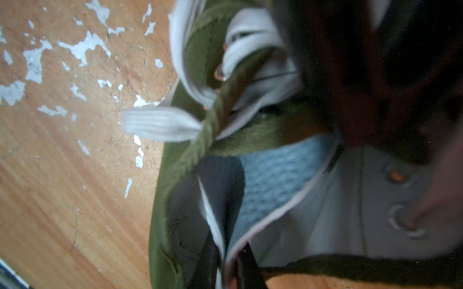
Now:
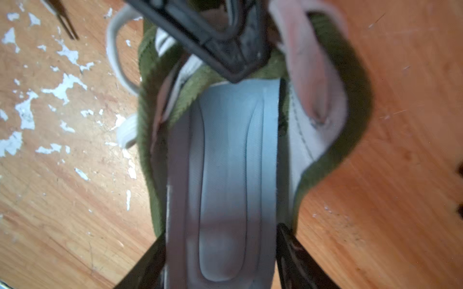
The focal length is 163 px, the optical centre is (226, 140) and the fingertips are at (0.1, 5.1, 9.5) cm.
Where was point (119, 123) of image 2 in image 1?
[137, 104]
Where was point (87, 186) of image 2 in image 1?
[87, 161]
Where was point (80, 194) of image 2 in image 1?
[77, 168]
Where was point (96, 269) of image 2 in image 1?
[77, 247]
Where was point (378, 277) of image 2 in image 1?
out of view
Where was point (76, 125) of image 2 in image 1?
[89, 94]
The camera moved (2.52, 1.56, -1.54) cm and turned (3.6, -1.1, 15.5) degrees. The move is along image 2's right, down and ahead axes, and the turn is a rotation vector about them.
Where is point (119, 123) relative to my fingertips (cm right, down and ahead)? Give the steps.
Match in image 1: (137, 104)
Lens distortion: small
With the camera's turn undone = (137, 104) rotated by (-3.6, 1.1, -15.5) degrees = (137, 139)
Parallax in x = 137 - 119 = 18 px
Pixels from centre = 137 - 226 = -89 px
Depth = (focal length * move right - pixels from centre * move ahead) / parallax = (163 * 2.52 - (-89) * (-1.54)) / 18 = (410.76 - 137.06) / 18 = 273.7 / 18 = 15.2 cm
Right of the camera = (x - centre x) * depth / focal length = (119 - 226) * 15.2 / 163 = -10.0 cm
Down from the camera = (y - centre y) * depth / focal length = (123 - 140) * 15.2 / 163 = -1.6 cm
From the fingertips = (right, down, depth) - fingertips = (-10.0, -1.6, 15.2) - (0.1, 5.1, 9.5) = (-10.1, -6.7, 5.7) cm
Would the fingertips close on that exact spot? no
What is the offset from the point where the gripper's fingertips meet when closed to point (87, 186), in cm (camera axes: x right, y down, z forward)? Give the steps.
Match in image 1: (87, 161)
Lens distortion: small, but non-square pixels can throw off triangulation
Estimated depth: about 15.2 cm
Right of the camera: about -13.0 cm
Down from the camera: about 4.0 cm
From the fingertips = (right, down, depth) - fingertips = (-13.0, 4.0, 15.2) - (0.1, 5.1, 9.5) = (-13.1, -1.1, 5.7) cm
Would the fingertips close on that exact spot? no
